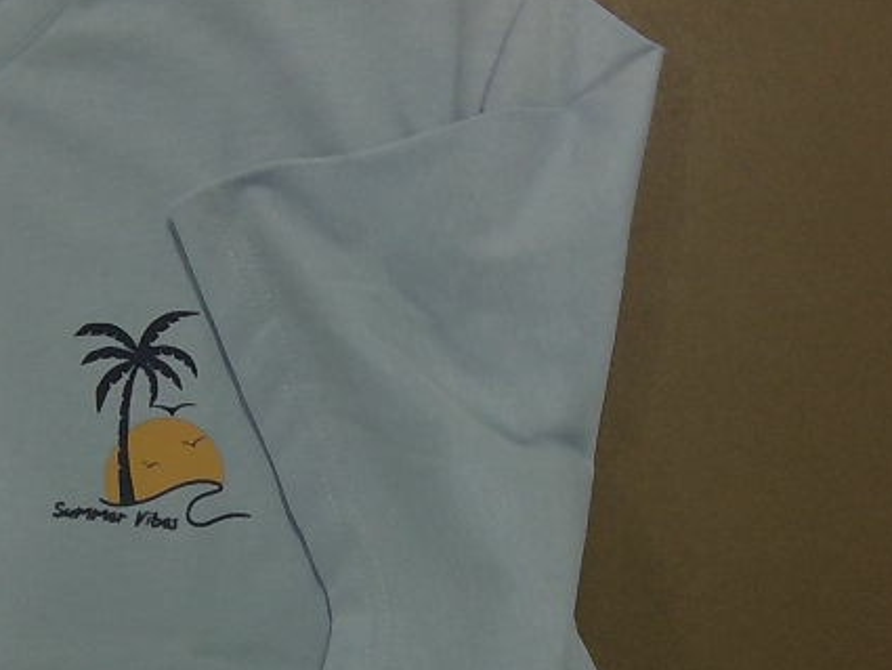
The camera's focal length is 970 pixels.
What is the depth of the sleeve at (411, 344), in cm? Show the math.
Real size ≈ 12.4 cm
Opposite edges: (209, 316), (606, 372)
Apparent size = √((606 − 209)² + (372 − 316)²) = 401 px
Depth = focal length × real size / apparent size = 970 × 12.4 / 401 = 30.0 cm
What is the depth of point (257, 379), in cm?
29.9
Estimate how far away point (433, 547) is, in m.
0.289
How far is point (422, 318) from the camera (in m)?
0.302
